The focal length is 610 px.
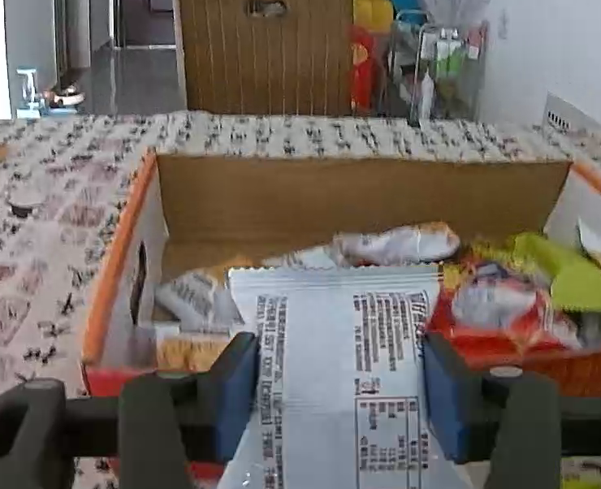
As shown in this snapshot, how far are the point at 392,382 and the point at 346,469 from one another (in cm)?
2.2

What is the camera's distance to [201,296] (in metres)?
0.344

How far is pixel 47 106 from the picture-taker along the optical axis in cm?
268.4

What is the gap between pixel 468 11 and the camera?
217.0 cm

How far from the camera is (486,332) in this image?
27.9cm

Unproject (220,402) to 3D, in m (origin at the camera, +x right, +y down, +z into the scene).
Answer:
(-0.014, 0.027, 0.102)

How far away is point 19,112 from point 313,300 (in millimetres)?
2903

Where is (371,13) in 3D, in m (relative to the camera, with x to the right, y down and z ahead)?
(0.307, -1.020, 2.541)

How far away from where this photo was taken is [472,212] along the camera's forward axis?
17.74 inches

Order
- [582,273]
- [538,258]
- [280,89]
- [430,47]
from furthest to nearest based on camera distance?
[430,47]
[280,89]
[538,258]
[582,273]

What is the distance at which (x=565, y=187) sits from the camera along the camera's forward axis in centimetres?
44.5

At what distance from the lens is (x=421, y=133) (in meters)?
0.698

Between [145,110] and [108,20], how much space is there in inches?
65.85

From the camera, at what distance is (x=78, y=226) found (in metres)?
0.456

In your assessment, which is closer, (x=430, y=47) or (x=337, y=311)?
(x=337, y=311)

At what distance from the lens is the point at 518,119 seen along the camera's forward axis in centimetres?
178.6

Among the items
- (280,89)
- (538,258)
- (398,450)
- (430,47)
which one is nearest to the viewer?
(398,450)

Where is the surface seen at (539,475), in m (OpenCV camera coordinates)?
(0.030, 0.030, 0.069)

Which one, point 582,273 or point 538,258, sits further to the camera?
point 538,258

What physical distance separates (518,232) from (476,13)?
188.6 centimetres

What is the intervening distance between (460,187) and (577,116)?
121.7cm

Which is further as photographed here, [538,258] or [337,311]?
[538,258]

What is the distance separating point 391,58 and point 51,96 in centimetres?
164.3
